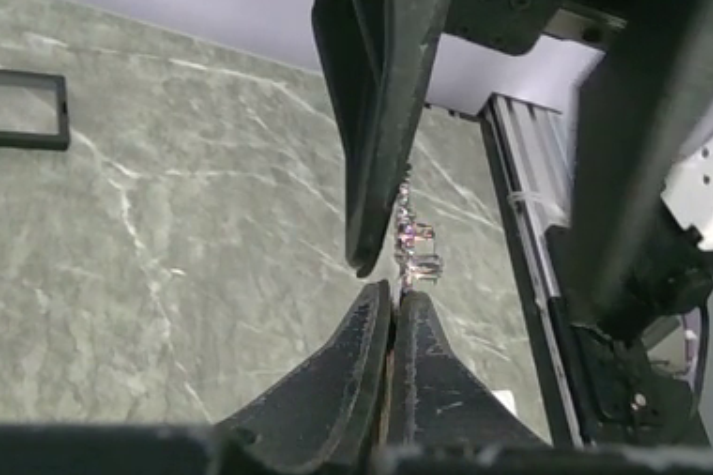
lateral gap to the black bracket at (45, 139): 261mm left
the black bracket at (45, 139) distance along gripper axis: 277mm
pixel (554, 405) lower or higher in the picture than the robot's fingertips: lower
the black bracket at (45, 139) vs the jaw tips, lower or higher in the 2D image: higher
